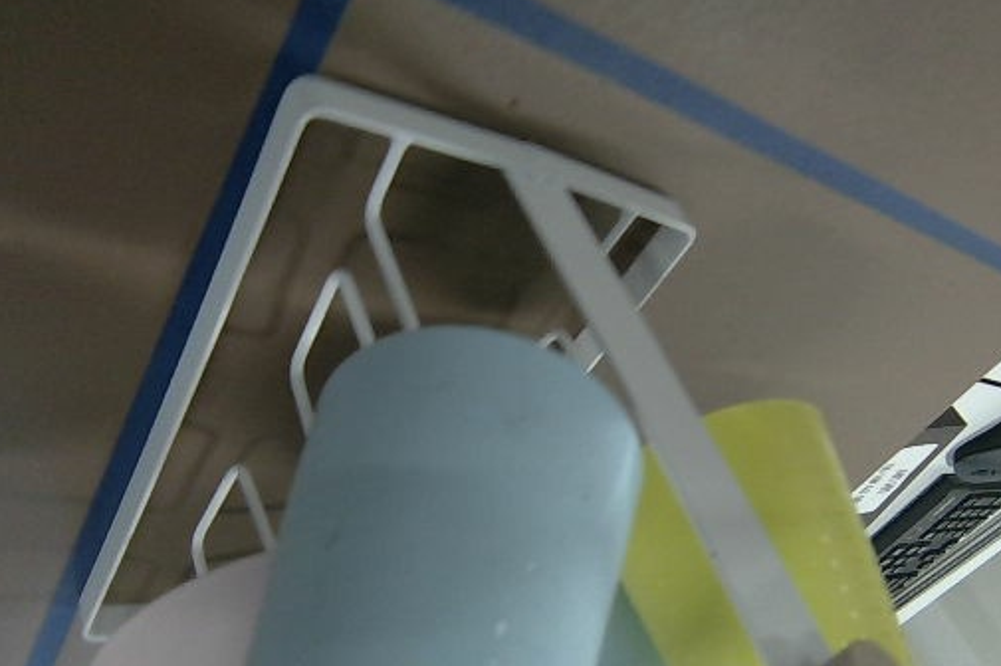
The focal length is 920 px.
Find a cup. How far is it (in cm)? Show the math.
Position in the image: (460, 508)
Edge pixels: (275, 560), (599, 643)
Apparent span = √((599 - 275)² + (643 - 560)²) = 334 px
Real span ≈ 6.2 cm
Depth = focal length · real span / apparent span = 920 · 6.2 / 334 = 17.1 cm
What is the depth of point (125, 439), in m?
0.283
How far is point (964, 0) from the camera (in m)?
0.279
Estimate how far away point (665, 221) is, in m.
0.283
